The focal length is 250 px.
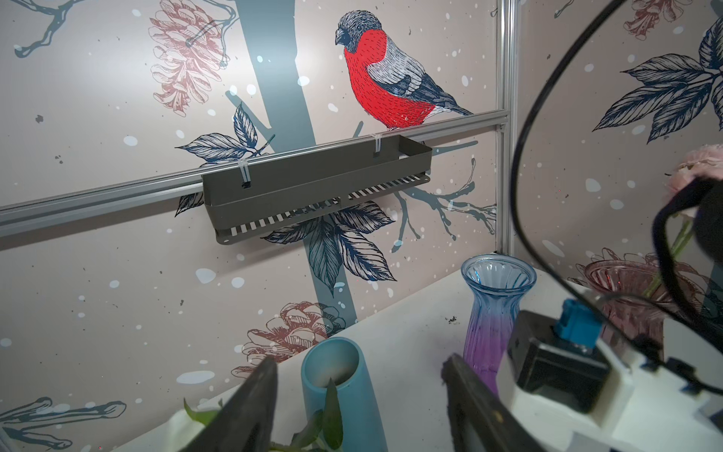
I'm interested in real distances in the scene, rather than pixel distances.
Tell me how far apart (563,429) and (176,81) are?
0.595m

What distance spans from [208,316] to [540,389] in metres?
0.574

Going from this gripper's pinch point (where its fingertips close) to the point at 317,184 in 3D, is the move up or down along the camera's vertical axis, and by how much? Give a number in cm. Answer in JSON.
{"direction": "up", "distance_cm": 10.4}

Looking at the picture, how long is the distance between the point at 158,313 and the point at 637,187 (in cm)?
100.9

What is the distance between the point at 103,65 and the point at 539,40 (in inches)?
35.61

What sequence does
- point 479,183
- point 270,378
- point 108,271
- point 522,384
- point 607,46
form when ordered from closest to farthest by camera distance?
point 270,378, point 522,384, point 108,271, point 607,46, point 479,183

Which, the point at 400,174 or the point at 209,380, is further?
the point at 209,380

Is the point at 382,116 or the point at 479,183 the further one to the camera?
the point at 479,183

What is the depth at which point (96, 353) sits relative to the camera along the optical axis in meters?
0.444

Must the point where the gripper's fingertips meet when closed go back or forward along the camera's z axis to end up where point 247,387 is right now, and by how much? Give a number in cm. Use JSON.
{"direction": "back", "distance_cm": 1.9}

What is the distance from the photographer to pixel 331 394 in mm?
245

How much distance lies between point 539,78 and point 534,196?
30.1 centimetres

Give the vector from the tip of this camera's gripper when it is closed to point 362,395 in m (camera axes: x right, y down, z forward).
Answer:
(0.004, 0.126, 0.181)

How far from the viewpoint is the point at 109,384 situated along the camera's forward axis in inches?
18.10

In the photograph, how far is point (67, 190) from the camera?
0.389 metres

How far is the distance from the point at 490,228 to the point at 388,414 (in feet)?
2.120

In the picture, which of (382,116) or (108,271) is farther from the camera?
(382,116)

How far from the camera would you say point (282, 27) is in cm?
48.8

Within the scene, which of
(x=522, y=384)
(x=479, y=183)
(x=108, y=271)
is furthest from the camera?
(x=479, y=183)

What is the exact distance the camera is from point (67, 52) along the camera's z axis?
14.40 inches

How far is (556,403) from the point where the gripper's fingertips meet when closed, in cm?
9.3

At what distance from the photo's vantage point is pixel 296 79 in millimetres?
516

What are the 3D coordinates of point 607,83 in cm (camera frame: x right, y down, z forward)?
(53.3, -27.4, 54.6)

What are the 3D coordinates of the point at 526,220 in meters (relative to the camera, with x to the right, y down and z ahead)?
(0.527, 0.001, 0.805)

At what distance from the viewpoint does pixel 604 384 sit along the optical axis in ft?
0.350

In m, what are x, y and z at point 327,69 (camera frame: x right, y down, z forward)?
(-0.070, -0.299, 0.538)

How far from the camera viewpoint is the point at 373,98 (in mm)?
597
